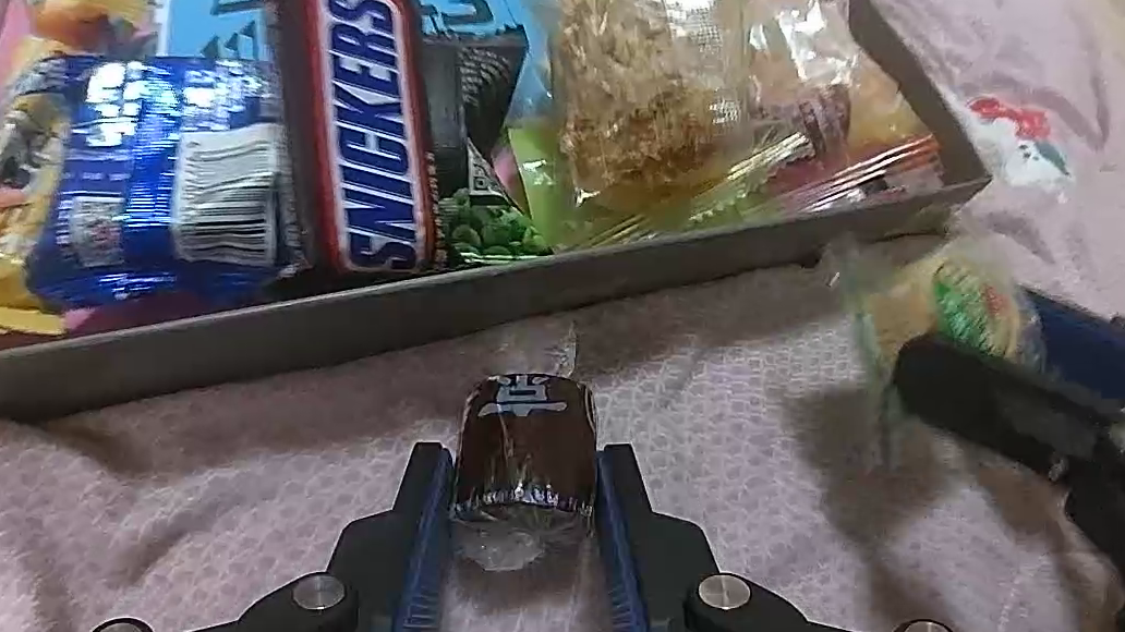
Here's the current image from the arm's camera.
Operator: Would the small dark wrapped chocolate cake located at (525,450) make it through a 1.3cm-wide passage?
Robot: no
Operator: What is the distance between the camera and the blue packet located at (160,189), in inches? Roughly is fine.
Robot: Estimated at 5in.
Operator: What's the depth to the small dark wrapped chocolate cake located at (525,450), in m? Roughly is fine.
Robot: Roughly 0.11m.
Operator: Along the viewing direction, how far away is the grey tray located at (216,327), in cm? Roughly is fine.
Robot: Roughly 11cm from the viewpoint.
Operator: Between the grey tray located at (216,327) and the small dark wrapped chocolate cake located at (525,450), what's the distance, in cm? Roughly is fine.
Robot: It's about 6cm.
